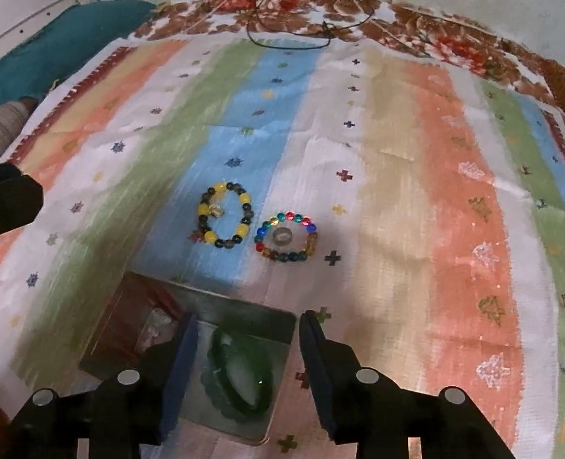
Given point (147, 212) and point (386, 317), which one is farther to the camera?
point (147, 212)

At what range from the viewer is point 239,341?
23.3 centimetres

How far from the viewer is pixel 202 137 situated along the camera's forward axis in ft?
1.32

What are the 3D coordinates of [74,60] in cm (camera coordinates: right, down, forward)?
(-56.1, -49.3, 58.5)

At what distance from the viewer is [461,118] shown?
44.4 cm

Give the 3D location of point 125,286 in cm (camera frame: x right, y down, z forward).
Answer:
(-12.3, 4.4, 20.9)

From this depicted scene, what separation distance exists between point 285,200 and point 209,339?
0.558 ft

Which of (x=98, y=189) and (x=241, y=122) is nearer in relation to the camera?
(x=98, y=189)

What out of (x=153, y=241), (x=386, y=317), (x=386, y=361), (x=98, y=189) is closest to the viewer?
(x=386, y=361)

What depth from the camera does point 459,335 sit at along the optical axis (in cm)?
23.8

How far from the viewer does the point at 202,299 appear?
0.698ft

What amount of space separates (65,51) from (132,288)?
2.670 ft

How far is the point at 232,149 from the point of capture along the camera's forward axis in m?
0.39

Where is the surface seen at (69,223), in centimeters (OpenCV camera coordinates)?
(-27.1, -1.2, 31.3)

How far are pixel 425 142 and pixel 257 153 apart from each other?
0.25 m

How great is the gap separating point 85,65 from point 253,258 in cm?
78.7

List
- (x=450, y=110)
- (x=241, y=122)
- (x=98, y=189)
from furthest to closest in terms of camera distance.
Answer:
1. (x=450, y=110)
2. (x=241, y=122)
3. (x=98, y=189)

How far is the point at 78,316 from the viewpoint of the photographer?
0.24 m

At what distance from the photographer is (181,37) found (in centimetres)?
66.3

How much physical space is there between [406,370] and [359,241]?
0.13 meters

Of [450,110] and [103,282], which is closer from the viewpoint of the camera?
[103,282]

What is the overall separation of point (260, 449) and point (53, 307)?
256 mm

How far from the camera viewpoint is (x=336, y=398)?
7.1 cm
